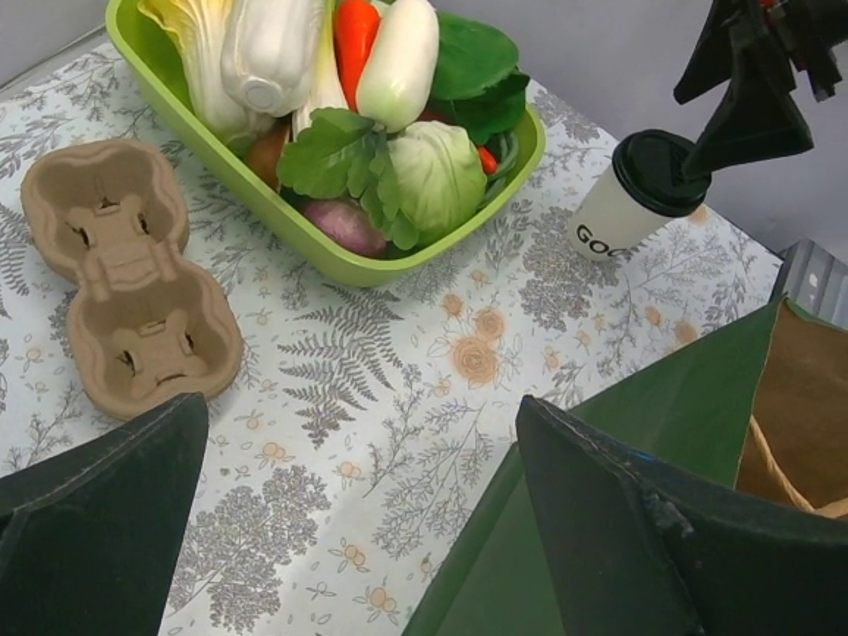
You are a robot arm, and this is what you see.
[request] How wide is the lid at pixel x=650, y=157, so I know how far to open the claw?
[reply] 86 millimetres
[request] Estimate the camera's range to the lid at pixel x=650, y=157.
[reply] 502 millimetres
